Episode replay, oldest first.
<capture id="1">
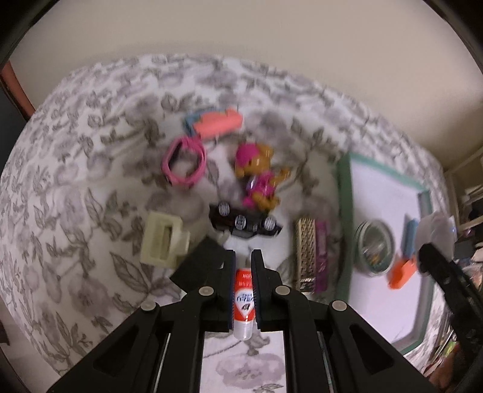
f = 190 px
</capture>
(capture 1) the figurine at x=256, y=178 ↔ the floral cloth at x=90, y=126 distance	11.8 inches
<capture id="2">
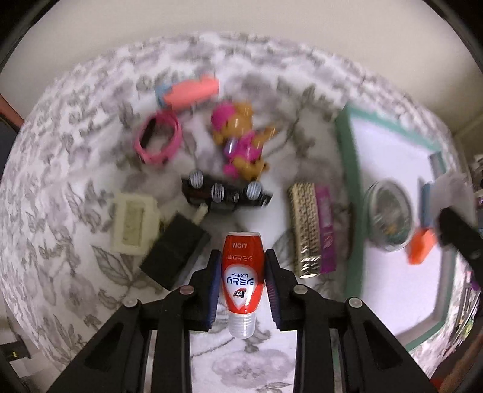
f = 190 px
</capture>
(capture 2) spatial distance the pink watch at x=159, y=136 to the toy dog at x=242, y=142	3.9 inches
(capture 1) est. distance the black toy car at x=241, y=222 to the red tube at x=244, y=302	2.8 inches
